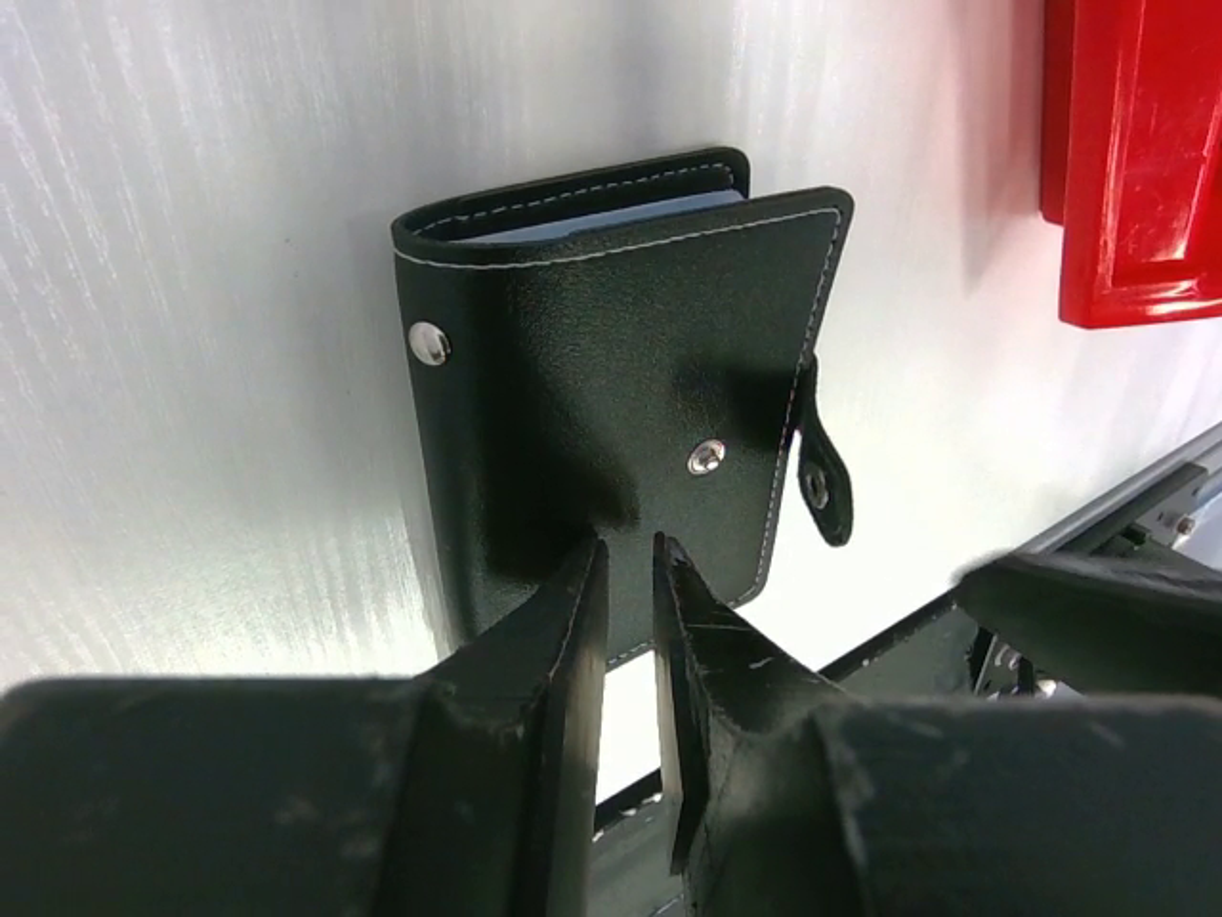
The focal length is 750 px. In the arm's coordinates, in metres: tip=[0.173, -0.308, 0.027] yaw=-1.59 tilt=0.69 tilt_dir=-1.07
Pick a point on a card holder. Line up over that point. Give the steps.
Card holder: at (611, 383)
Spot straight below the gripper: (617, 548)
Gap right in the image ≈ -0.003 m
Gap up in the image ≈ 0.039 m
Image right, in the arm's axes = (cos(yaw), sin(yaw)) = (cos(-1.59), sin(-1.59)) = (-0.019, -1.000)
Image up, in the arm's axes = (-sin(yaw), cos(yaw)) = (1.000, -0.019)
Move = gap right × image right + gap up × image up = -0.003 × (-0.019, -1.000) + 0.039 × (1.000, -0.019) = (0.039, 0.002) m
Target = tip + move = (0.173, -0.308) + (0.039, 0.002) = (0.212, -0.306) m
Length of the move = √(0.039² + 0.002²) = 0.039 m
Lined up already (within 0.02 m)? 0.039 ≥ 0.02, so no
